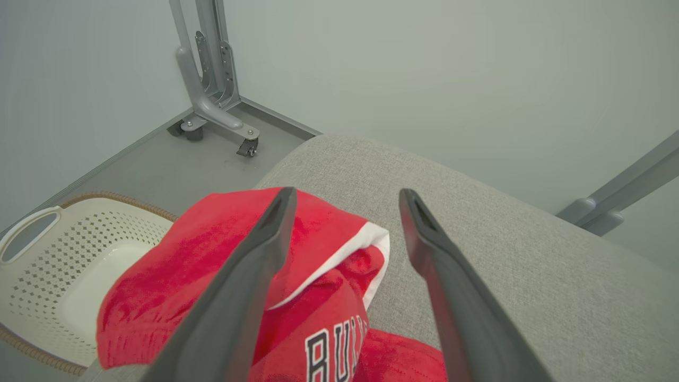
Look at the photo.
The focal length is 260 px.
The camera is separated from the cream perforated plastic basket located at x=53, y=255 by 17 inches.
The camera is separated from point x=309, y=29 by 23 inches.
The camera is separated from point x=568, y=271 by 10 inches.
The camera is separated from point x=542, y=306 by 9 inches.
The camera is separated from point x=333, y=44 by 23 inches.
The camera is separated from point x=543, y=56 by 17 inches.
